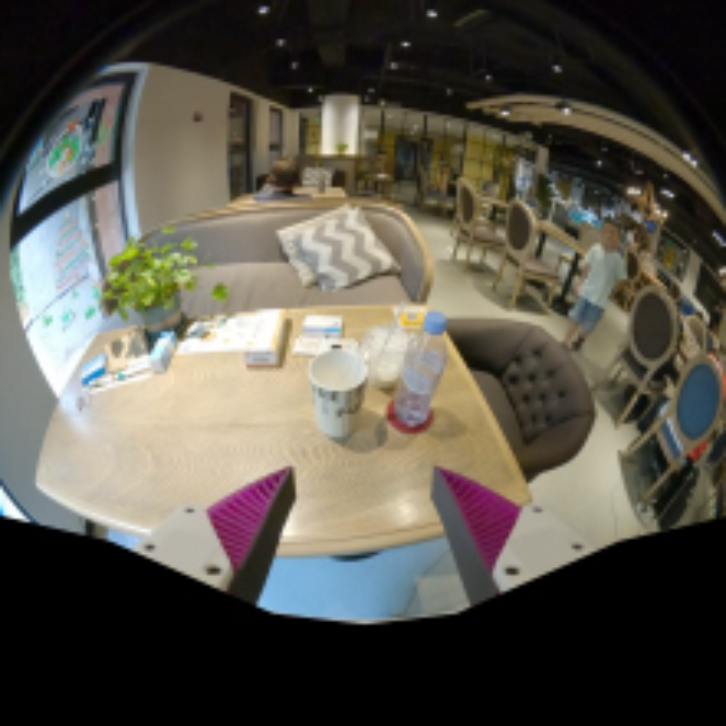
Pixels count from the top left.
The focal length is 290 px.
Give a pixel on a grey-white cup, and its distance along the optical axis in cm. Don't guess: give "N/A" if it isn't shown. (x=340, y=395), 41 centimeters
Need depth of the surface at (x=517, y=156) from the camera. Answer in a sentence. In this image, the depth of the surface at (x=517, y=156) is roughly 465 centimeters.
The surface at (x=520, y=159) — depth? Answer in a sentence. The surface at (x=520, y=159) has a depth from the camera of 467 centimeters.
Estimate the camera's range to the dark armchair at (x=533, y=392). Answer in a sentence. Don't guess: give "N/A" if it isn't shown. The camera is separated from the dark armchair at (x=533, y=392) by 85 centimeters.
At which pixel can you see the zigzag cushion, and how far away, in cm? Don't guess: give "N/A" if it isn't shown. (x=333, y=248), 131 centimeters
